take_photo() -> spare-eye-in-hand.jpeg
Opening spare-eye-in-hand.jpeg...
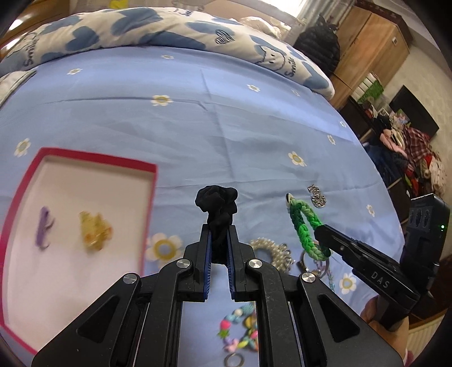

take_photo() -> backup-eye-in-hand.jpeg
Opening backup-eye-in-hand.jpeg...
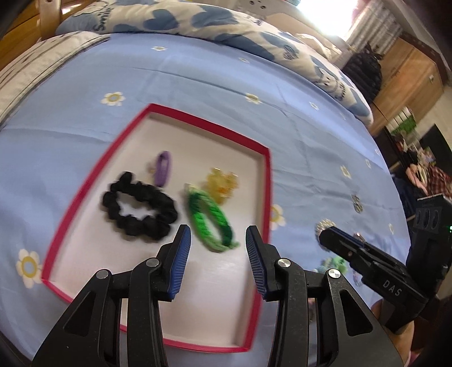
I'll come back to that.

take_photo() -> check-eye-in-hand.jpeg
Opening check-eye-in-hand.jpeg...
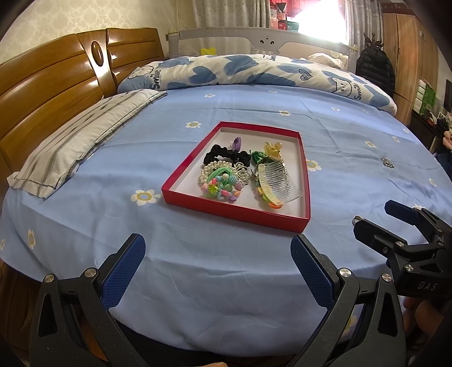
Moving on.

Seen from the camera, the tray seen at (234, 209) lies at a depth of 22 cm.
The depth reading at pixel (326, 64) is 116 cm.
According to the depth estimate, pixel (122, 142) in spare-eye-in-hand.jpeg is 25 cm from the camera.
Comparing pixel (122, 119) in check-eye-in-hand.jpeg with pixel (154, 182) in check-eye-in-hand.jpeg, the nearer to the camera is pixel (154, 182) in check-eye-in-hand.jpeg.
